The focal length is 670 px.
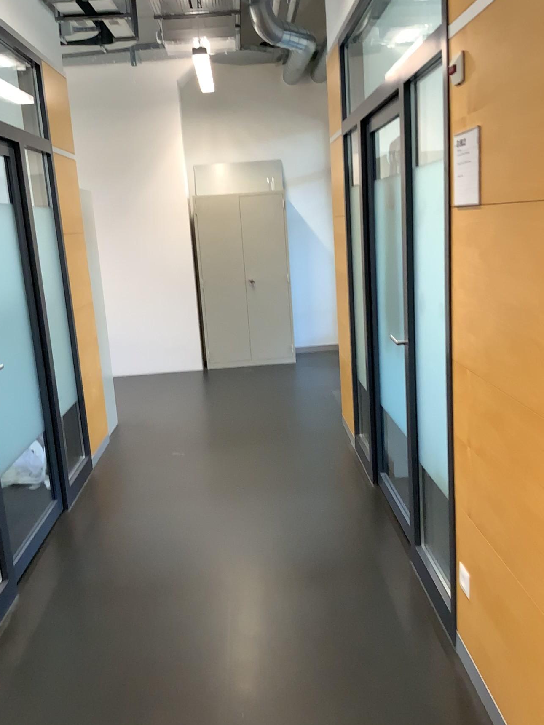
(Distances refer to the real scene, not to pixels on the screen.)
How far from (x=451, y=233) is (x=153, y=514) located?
7.75 feet

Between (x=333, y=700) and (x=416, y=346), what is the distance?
1.39m

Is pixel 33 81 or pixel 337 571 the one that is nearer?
pixel 337 571

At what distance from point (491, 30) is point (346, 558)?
2273mm

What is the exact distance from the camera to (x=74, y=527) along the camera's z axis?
12.0ft

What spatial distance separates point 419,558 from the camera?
2991 mm

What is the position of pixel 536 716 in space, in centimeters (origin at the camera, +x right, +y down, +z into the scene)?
(66, 89, 171)

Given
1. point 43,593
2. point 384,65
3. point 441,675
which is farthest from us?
point 384,65

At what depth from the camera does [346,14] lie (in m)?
4.23

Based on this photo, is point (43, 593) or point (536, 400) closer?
point (536, 400)

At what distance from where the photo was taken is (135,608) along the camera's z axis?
9.30 ft

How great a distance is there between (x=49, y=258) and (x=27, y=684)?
222 cm

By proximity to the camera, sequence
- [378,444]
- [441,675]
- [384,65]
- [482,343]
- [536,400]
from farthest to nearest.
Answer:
[384,65], [378,444], [441,675], [482,343], [536,400]

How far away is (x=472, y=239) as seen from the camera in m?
1.97

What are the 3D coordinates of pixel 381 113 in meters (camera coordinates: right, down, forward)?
(0.49, -1.11, 2.99)

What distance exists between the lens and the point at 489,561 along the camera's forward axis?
204cm

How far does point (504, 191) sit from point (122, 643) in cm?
212

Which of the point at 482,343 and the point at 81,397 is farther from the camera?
the point at 81,397

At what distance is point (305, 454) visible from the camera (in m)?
4.58

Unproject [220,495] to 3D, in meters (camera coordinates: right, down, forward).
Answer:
(-0.30, 0.78, 3.95)

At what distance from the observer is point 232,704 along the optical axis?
2.25m

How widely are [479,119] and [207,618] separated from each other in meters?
2.09

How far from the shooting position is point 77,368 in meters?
4.32
